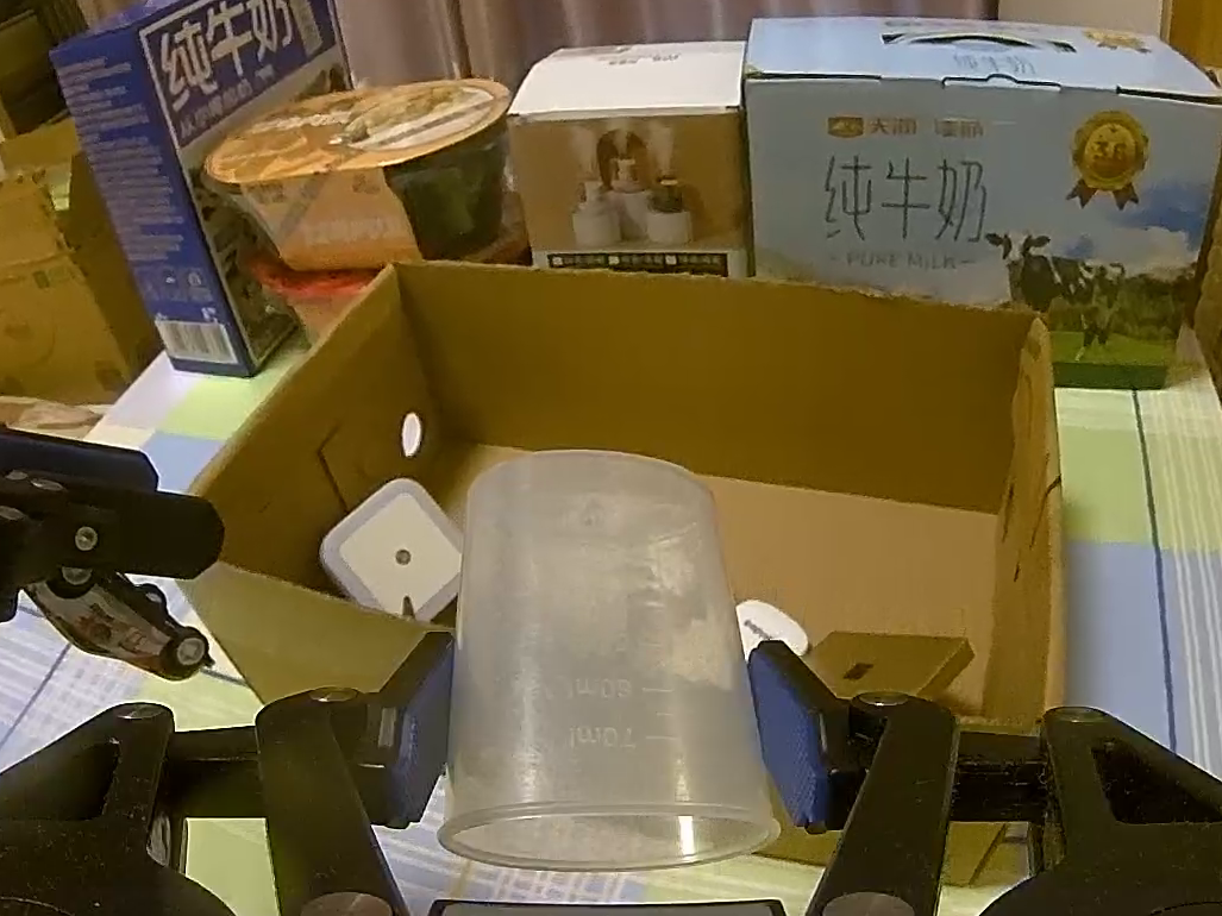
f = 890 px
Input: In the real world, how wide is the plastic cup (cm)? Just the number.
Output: 4.3
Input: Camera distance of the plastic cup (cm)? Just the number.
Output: 11.6
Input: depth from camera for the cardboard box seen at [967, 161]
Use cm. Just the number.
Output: 42.5
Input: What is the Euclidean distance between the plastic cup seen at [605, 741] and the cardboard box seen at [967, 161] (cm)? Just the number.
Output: 41.0
